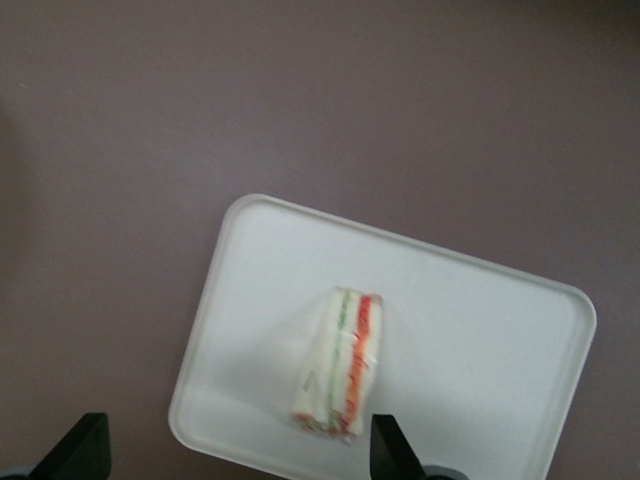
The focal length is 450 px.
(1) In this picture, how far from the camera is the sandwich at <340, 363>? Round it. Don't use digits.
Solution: Thirty-eight centimetres.
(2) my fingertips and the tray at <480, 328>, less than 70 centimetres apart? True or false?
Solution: True.
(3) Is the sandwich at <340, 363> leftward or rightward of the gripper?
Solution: Right.
